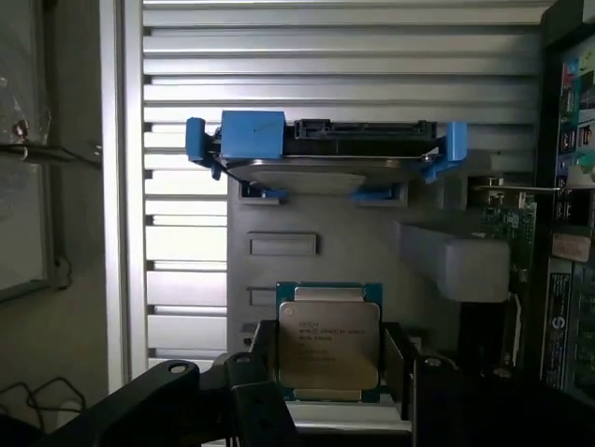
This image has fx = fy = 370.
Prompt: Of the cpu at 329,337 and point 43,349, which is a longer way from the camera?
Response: Looking at the cpu at 329,337 and point 43,349, the one further back is point 43,349.

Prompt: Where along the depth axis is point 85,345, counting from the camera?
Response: Point 85,345 has a depth from the camera of 118.0 cm.

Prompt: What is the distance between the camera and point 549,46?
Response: Seen from the camera, point 549,46 lies at a depth of 27.8 cm.

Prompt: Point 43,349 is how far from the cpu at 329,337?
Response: From the cpu at 329,337 to point 43,349 it is 140.2 cm.

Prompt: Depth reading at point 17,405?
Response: Point 17,405 has a depth from the camera of 121.6 cm.

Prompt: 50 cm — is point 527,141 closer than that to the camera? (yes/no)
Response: Yes.

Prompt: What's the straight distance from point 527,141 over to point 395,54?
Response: The distance of point 527,141 from point 395,54 is about 13.1 cm.

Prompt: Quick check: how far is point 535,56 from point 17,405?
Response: The real-world distance between point 535,56 and point 17,405 is approximately 163.9 cm.

